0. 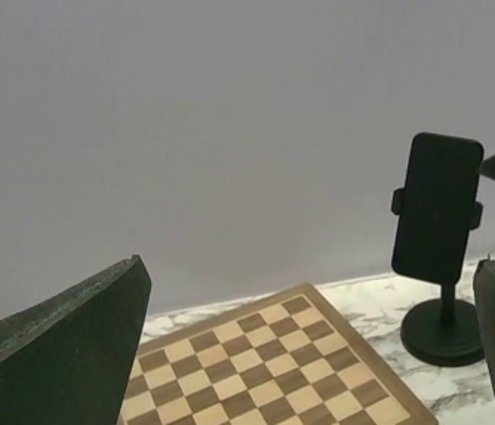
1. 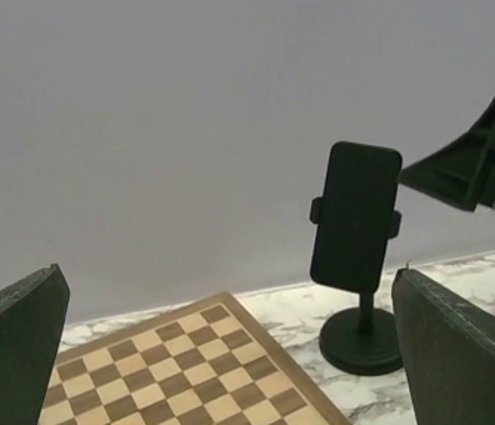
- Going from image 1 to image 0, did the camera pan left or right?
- left
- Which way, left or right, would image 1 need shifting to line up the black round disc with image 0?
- right
